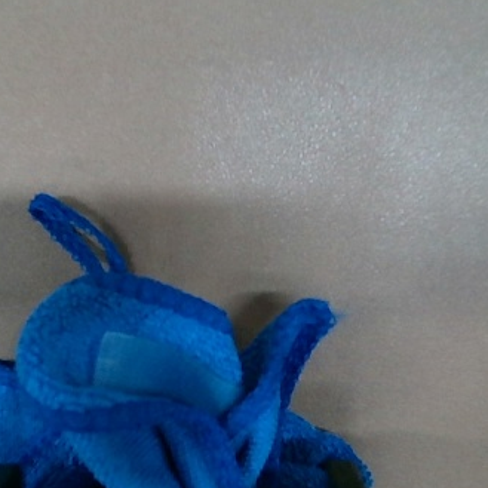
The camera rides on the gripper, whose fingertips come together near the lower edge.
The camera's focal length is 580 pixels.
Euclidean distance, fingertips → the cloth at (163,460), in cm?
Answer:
5.2 cm
